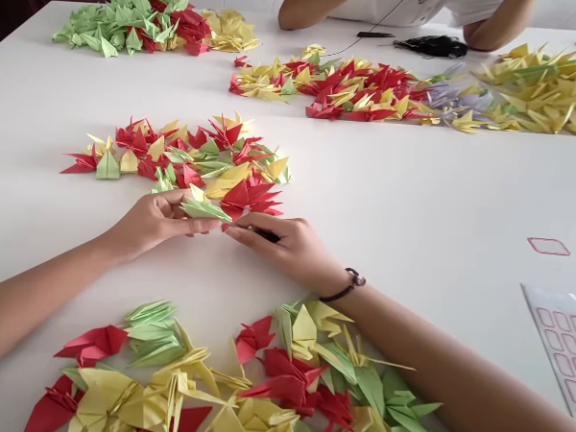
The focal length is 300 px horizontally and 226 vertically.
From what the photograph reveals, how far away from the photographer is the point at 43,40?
466 millimetres

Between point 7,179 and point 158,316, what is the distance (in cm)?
29.1

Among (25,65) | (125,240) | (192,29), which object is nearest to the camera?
(125,240)

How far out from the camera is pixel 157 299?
0.28 meters

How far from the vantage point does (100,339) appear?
0.23 meters

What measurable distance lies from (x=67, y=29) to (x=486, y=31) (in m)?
0.90

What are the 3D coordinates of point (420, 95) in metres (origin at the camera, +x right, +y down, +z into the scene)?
(0.225, -0.287, 0.614)

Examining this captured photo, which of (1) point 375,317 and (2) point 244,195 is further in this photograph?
(2) point 244,195

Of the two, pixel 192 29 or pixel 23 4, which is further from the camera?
pixel 23 4

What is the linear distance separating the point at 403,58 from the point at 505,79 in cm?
19.4

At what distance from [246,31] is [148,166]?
1.831ft

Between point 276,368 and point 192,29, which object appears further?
point 192,29

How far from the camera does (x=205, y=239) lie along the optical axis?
32.9 cm

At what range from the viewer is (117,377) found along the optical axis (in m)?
0.23

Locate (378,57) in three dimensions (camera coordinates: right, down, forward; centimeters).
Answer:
(19.5, -47.0, 72.3)

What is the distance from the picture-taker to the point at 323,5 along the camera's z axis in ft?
2.12

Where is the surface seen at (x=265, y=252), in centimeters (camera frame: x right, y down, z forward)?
(-2.2, 4.3, 29.1)

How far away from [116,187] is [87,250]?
0.13 metres

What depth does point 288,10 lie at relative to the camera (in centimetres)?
68.0

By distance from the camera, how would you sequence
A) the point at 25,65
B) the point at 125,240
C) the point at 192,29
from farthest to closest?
the point at 192,29, the point at 25,65, the point at 125,240

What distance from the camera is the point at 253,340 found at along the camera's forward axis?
0.28 meters

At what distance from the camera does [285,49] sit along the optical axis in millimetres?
736

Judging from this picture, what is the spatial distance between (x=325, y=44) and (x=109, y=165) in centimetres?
69.1
